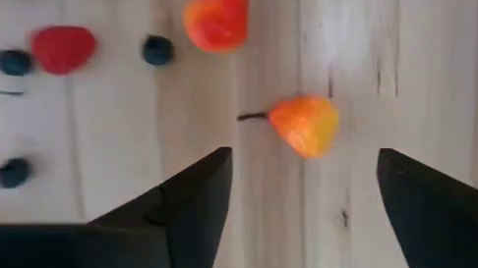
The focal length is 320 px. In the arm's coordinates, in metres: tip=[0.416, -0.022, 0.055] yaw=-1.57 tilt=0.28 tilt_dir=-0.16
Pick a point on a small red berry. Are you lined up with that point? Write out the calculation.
Small red berry: at (62, 44)
Going straight down, the gripper lands at: (294, 139)
Offset right in the image ≈ -0.108 m
Offset up in the image ≈ 0.044 m
Image right, in the arm's axes = (cos(yaw), sin(yaw)) = (cos(-1.57), sin(-1.57)) = (0.001, -1.000)
Image up, in the arm's axes = (-sin(yaw), cos(yaw)) = (1.000, 0.001)
Move = offset right · image right + offset up · image up = -0.108 · (0.001, -1.000) + 0.044 · (1.000, 0.001) = (0.044, 0.108) m
Target = tip + move = (0.416, -0.022) + (0.044, 0.108) = (0.460, 0.086) m
Distance to move = √(0.044² + 0.108²) = 0.117 m
Lined up (within 0.02 m)? 0.117 ≥ 0.02, so no
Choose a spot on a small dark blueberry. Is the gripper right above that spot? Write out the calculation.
Small dark blueberry: at (158, 55)
Going straight down, the gripper lands at: (294, 139)
Offset right in the image ≈ -0.066 m
Offset up in the image ≈ 0.039 m
Image right, in the arm's axes = (cos(yaw), sin(yaw)) = (cos(-1.57), sin(-1.57)) = (0.001, -1.000)
Image up, in the arm's axes = (-sin(yaw), cos(yaw)) = (1.000, 0.001)
Move = offset right · image right + offset up · image up = -0.066 · (0.001, -1.000) + 0.039 · (1.000, 0.001) = (0.039, 0.066) m
Target = tip + move = (0.416, -0.022) + (0.039, 0.066) = (0.455, 0.044) m
Distance to move = √(0.039² + 0.066²) = 0.077 m
Lined up (within 0.02 m)? 0.077 ≥ 0.02, so no
